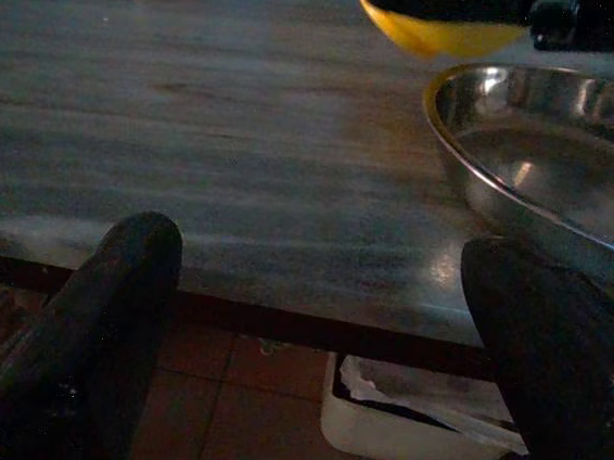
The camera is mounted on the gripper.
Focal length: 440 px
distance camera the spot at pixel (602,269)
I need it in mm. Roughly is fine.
132
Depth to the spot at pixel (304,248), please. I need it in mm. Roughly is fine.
139
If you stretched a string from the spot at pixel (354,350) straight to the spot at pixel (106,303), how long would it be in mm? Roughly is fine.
94
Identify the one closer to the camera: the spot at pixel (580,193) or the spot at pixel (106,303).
spot at pixel (106,303)
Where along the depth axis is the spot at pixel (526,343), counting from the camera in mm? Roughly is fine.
75
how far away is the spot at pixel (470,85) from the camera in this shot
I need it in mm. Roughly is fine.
204
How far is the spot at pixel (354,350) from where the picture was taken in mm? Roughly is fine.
143
